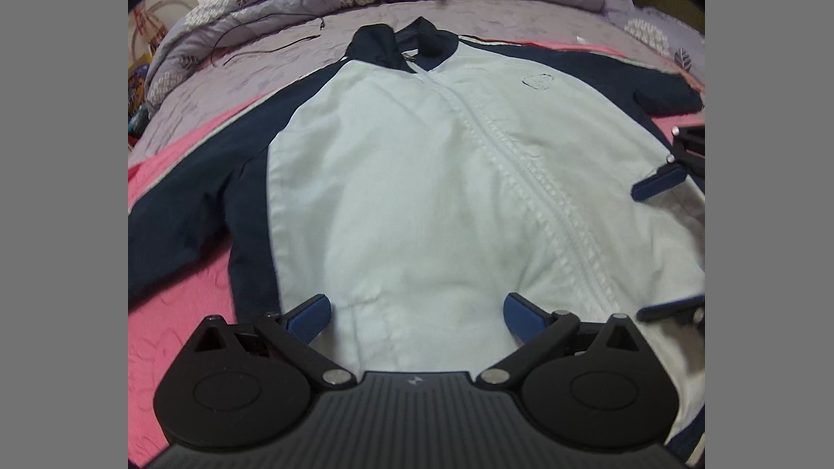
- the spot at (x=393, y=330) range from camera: 136 millimetres
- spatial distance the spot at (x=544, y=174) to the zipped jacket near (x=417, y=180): 95 millimetres
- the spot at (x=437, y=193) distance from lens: 181 millimetres
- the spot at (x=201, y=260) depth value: 177 millimetres
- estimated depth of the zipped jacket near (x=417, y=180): 188 millimetres
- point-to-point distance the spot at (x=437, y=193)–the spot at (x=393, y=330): 94 millimetres
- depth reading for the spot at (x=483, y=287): 142 millimetres
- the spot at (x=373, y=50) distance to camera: 298 millimetres
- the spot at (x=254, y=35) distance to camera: 540 millimetres
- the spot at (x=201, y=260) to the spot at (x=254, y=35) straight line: 798 millimetres
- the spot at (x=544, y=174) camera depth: 182 millimetres
